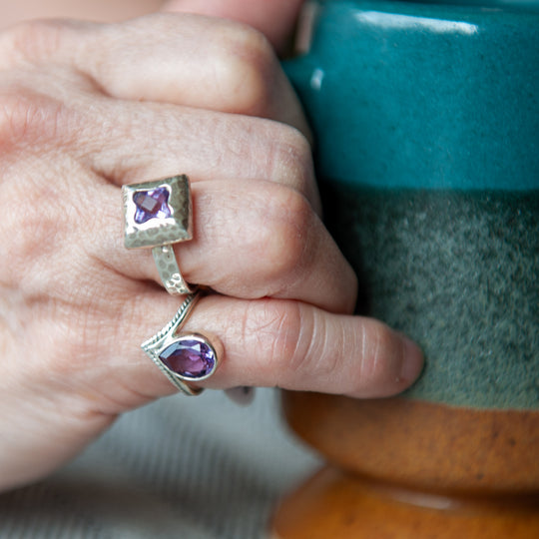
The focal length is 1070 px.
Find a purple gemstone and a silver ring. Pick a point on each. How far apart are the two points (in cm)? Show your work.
Purple gemstone: at (189, 357), depth ~ 20.5 cm
Silver ring: at (160, 224), depth ~ 19.7 cm
Difference in the image plane ~ 2.6 cm
Depth difference = 20.5 - 19.7 = 0.8 cm
Total distance = sqrt(difference in the image plane**2 + depth difference**2) = sqrt(2.6**2 + 0.8**2) = 2.7 cm
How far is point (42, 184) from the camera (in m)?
0.211
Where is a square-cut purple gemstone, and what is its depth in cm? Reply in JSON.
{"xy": [151, 205], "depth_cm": 19.7}
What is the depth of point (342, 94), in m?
0.216
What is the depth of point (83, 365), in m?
0.219
